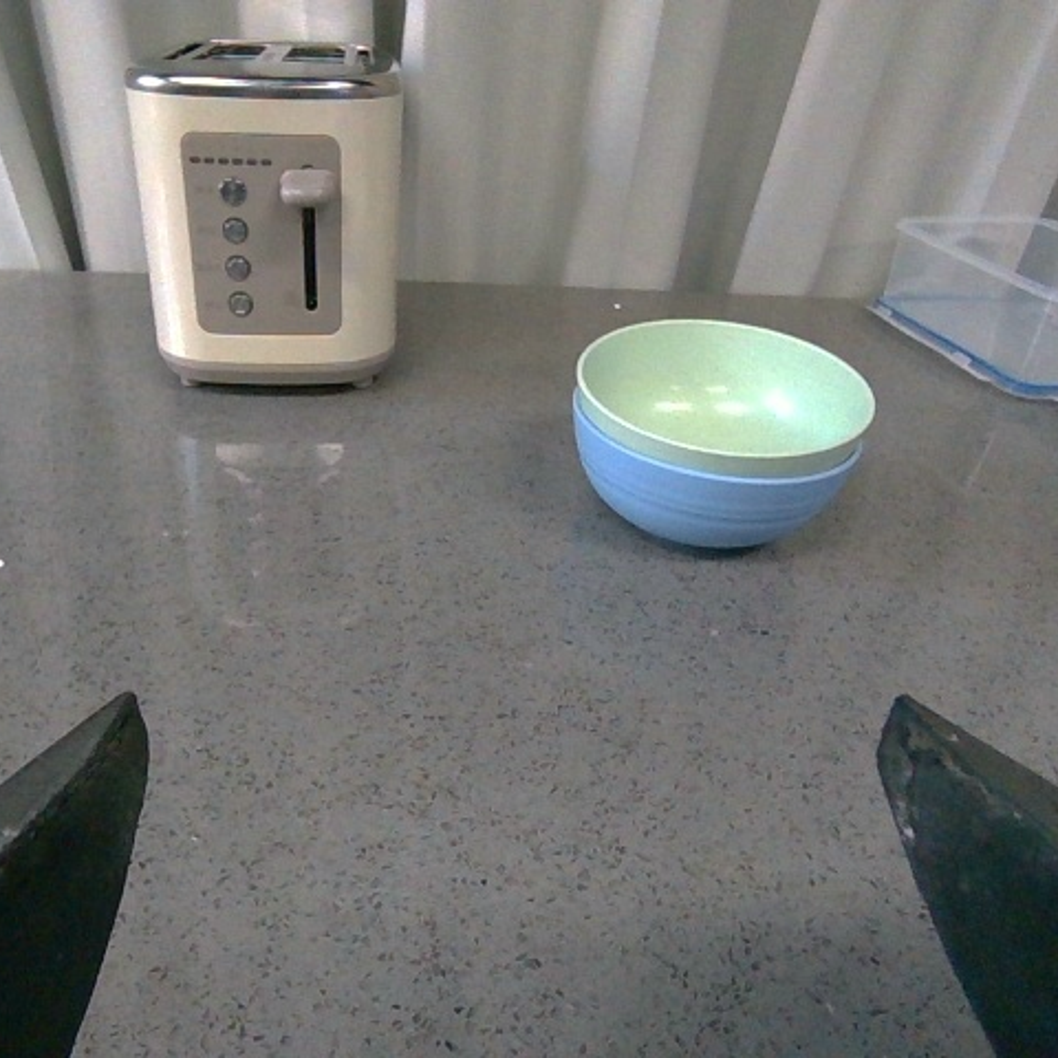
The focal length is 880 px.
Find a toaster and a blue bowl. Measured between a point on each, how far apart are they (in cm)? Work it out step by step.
Toaster: pixel (263, 137), depth ≈ 46.2 cm
Blue bowl: pixel (695, 508), depth ≈ 38.5 cm
Gap across the image ≈ 28.4 cm
Depth gap = 46.2 - 38.5 = 7.7 cm
Total distance = √(gap across the image² + depth gap²) = √(28.4² + 7.7²) = 29.4 cm
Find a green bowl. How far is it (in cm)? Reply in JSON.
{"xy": [699, 395], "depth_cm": 48.1}
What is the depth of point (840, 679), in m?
0.35
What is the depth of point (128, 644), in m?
0.35
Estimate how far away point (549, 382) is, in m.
0.59
